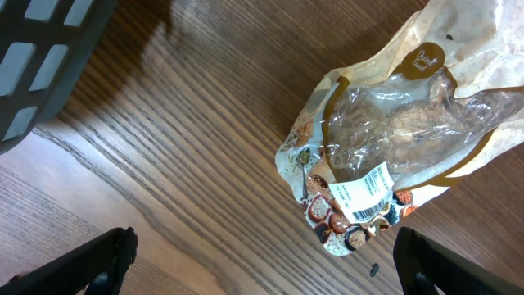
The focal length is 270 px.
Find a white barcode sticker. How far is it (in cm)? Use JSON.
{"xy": [363, 195], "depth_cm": 17.4}
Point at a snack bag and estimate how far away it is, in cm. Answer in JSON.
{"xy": [412, 115], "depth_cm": 15.4}
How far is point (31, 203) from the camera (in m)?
0.202
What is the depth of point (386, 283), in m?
0.227
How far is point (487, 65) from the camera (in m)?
0.138
